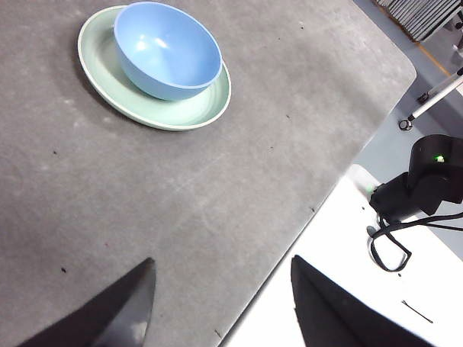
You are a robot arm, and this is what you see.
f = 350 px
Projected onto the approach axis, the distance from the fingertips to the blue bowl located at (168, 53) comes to 41 centimetres.
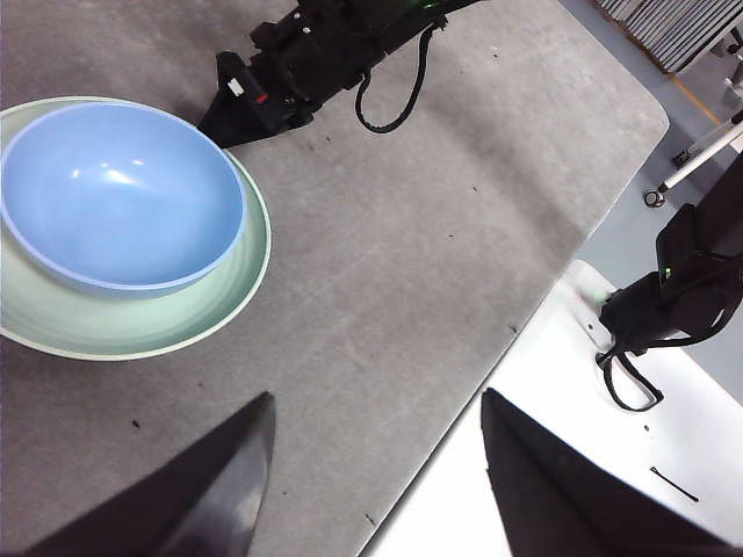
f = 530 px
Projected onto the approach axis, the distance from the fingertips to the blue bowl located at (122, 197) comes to 25 centimetres.
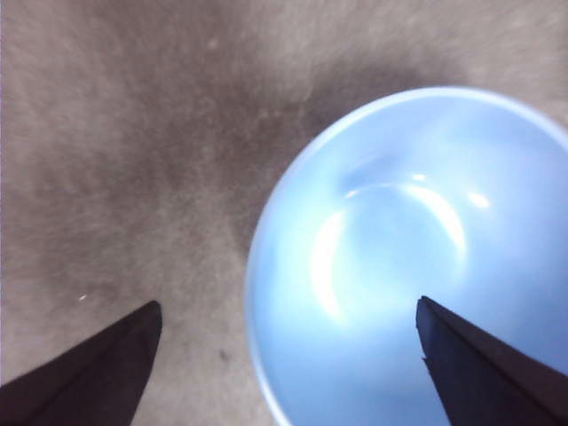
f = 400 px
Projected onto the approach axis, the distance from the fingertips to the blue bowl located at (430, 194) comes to 6 centimetres.
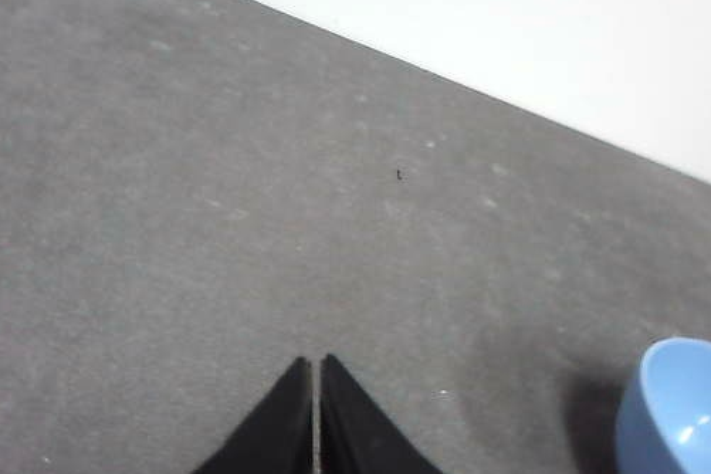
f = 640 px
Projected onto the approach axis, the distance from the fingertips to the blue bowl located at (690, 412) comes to 16 centimetres.
